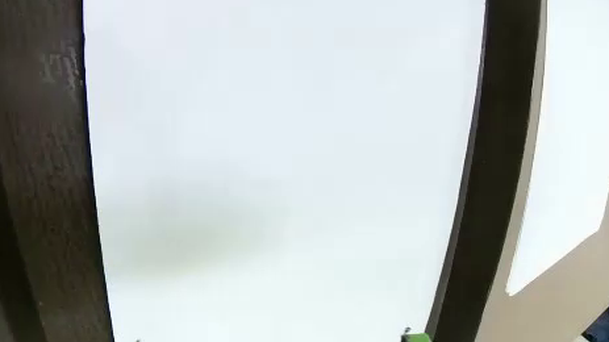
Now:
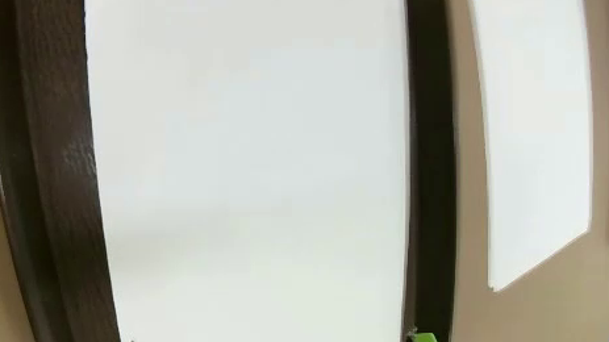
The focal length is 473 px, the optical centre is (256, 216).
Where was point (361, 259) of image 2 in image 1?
[394, 278]
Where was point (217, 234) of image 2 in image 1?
[243, 264]
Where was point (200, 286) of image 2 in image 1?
[217, 322]
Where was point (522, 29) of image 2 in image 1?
[585, 21]
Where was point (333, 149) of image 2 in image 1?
[387, 158]
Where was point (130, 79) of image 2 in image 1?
[143, 66]
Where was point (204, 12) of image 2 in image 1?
out of view
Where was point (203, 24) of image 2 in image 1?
out of view
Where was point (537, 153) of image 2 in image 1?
[574, 154]
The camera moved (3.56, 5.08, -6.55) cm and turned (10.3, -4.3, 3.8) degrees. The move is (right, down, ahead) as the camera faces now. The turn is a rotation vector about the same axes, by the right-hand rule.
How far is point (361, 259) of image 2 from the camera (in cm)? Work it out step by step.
Same point in image 1: (394, 278)
Lens distortion: small
With the camera's turn undone = (394, 278) rotated by (-10.3, 4.3, -3.8) degrees = (447, 359)
Disparity in y = 359 - 259 = 100 px
Pixels from centre = 359 - 216 = 143 px
Depth = (focal length * move down - pixels from centre * move ahead) / disparity = (473 * 5.08 - 143 * (-6.55)) / 100 = (2402.84 - (-936.65)) / 100 = 3339.49 / 100 = 33.4 cm
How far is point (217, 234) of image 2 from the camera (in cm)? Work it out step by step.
Same point in image 1: (243, 264)
Lens distortion: small
With the camera's turn undone = (243, 264) rotated by (-10.3, 4.3, -3.8) degrees = (285, 352)
Disparity in y = 352 - 234 = 118 px
Pixels from centre = 352 - 216 = 136 px
Depth = (focal length * move down - pixels from centre * move ahead) / disparity = (473 * 5.08 - 136 * (-6.55)) / 118 = (2402.84 - (-890.8)) / 118 = 3293.64 / 118 = 27.9 cm
